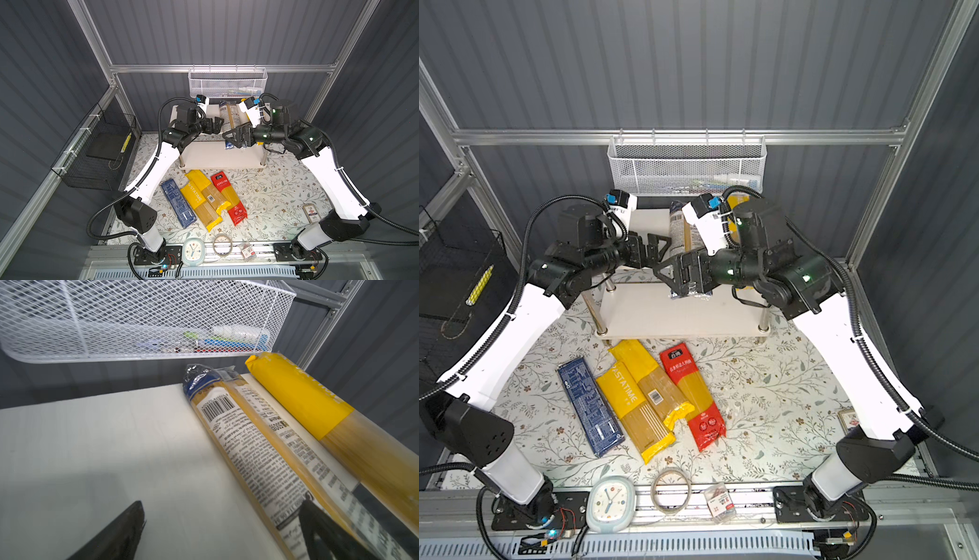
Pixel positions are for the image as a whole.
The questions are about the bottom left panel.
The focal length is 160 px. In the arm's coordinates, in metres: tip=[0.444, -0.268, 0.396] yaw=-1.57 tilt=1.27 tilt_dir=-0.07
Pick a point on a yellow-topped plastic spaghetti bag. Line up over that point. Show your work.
Yellow-topped plastic spaghetti bag: at (301, 399)
Spot straight below the gripper: (210, 525)
Error right in the picture ~ 0.109 m
Error up in the picture ~ 0.131 m
Picture right, in the arm's axes = (cos(yaw), sin(yaw)) = (cos(-1.57), sin(-1.57)) = (0.001, -1.000)
Picture up, in the arm's axes = (-sin(yaw), cos(yaw)) = (1.000, 0.001)
Move = error right * picture right + error up * picture up = 0.109 * (0.001, -1.000) + 0.131 * (1.000, 0.001) = (0.131, -0.109) m
Target = tip + move = (0.444, -0.268) + (0.131, -0.109) = (0.575, -0.377) m
Distance to move = sqrt(0.131**2 + (-0.109)**2) = 0.170 m
Lined up to begin with (within 0.02 m)? 0.170 >= 0.02, so no
